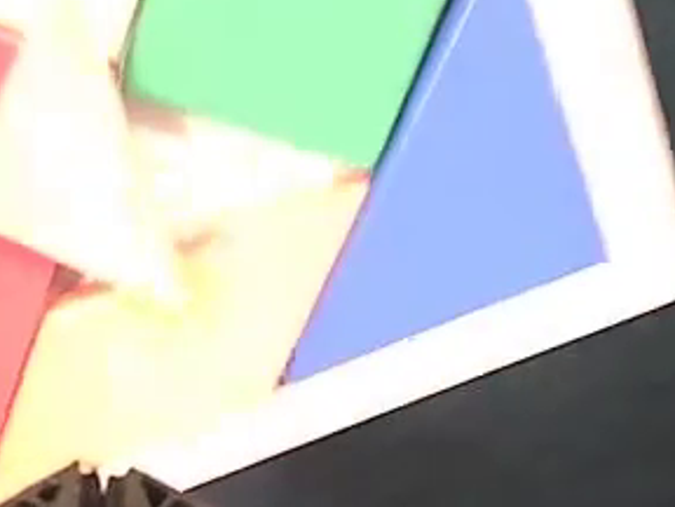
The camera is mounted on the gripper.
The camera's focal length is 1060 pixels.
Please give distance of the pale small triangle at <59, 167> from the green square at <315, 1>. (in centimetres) About 3.9 centimeters, straight-line.
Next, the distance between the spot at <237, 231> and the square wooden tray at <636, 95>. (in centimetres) My estimate is 5.5 centimeters.
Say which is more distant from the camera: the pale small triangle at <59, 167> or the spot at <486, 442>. The spot at <486, 442> is further.
